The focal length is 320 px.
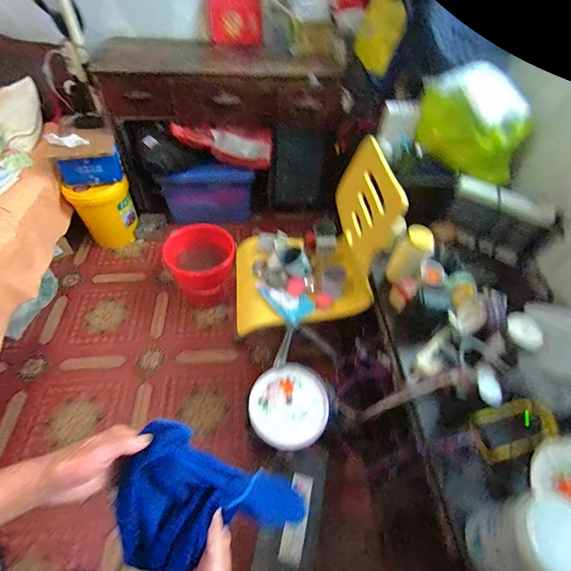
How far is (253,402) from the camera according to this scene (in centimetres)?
104.0

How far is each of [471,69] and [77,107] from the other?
1981mm

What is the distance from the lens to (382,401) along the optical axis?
0.933 metres

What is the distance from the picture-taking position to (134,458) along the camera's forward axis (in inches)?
14.43

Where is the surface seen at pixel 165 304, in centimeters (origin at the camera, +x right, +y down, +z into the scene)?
(-65.1, 10.5, 174.7)

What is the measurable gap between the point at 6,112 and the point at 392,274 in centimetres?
217.7

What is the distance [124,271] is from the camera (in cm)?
192.1

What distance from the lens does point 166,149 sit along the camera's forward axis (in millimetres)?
1885

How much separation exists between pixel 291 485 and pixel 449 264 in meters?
0.905

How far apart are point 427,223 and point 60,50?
2.134 metres

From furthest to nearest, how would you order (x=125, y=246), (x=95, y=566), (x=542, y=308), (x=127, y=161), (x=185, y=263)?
1. (x=125, y=246)
2. (x=127, y=161)
3. (x=185, y=263)
4. (x=95, y=566)
5. (x=542, y=308)

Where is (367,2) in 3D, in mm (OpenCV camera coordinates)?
(413, -1424, 1626)

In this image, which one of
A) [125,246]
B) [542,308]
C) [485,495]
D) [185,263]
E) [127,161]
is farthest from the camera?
[125,246]

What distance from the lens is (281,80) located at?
1.658 metres

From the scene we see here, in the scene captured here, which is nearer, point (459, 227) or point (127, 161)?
point (459, 227)

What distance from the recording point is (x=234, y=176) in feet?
6.804

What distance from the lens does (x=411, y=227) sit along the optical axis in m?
1.075

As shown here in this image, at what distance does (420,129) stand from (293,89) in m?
0.787

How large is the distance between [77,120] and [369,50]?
5.299 ft

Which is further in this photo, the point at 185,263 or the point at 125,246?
the point at 125,246

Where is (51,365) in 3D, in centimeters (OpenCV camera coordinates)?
(-112.5, 38.6, 155.8)

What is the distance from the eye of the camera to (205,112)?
173.7 cm
